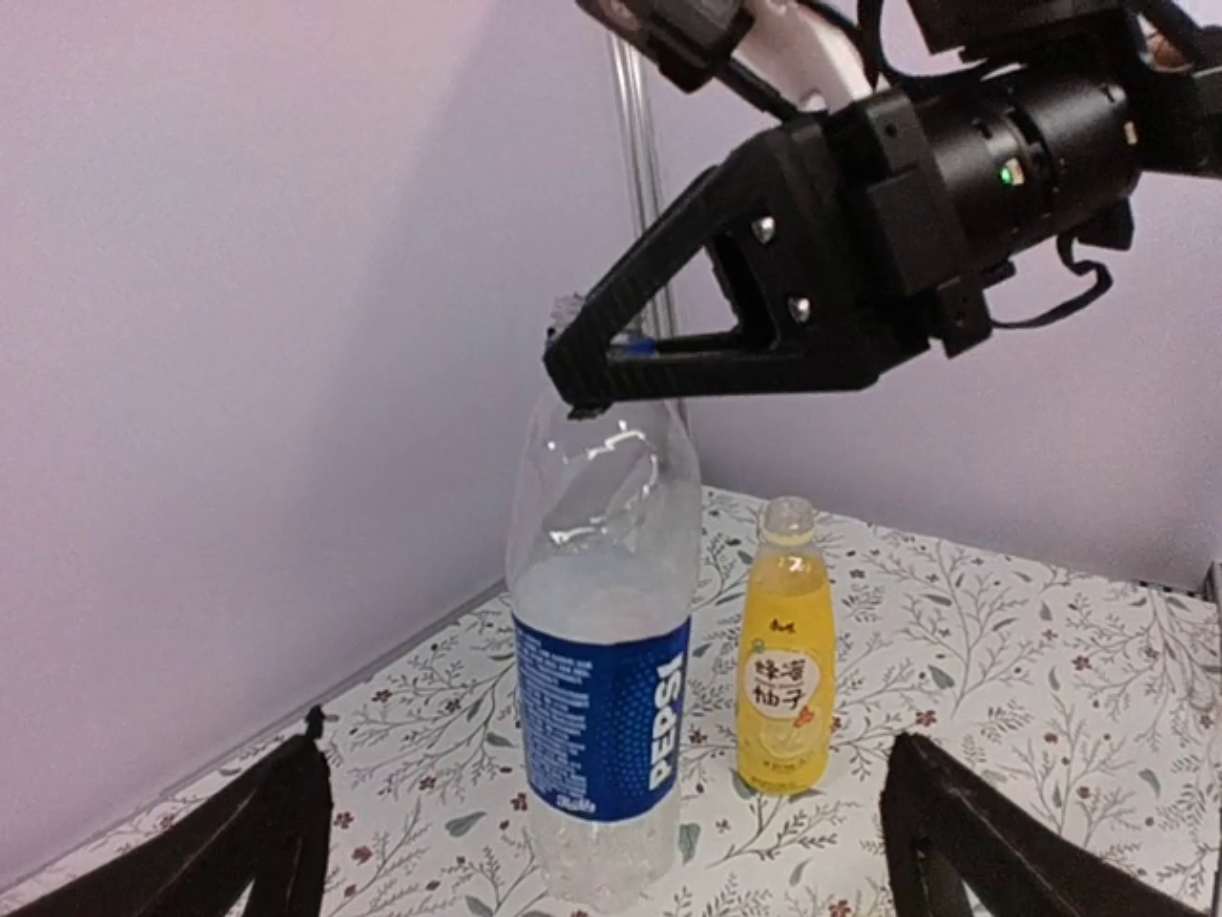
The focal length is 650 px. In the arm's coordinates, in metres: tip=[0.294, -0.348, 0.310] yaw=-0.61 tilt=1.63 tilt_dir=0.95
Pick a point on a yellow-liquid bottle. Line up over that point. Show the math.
Yellow-liquid bottle: at (787, 650)
Going straight down, the gripper lands: below the picture
Offset right in the picture: about 0.084 m
Offset up in the picture: about 0.216 m
Picture right, in the arm's axes = (cos(yaw), sin(yaw)) = (cos(-0.61), sin(-0.61)) = (0.820, -0.573)
Picture up, in the arm's axes = (-sin(yaw), cos(yaw)) = (0.573, 0.820)
Move = offset right * picture right + offset up * picture up = 0.084 * (0.820, -0.573) + 0.216 * (0.573, 0.820) = (0.193, 0.129) m
Goal = tip + move = (0.294, -0.348) + (0.193, 0.129) = (0.487, -0.219) m
Distance to move = sqrt(0.193^2 + 0.129^2) = 0.232 m
Lined up before the move (within 0.02 m)? 0.232 >= 0.02, so no
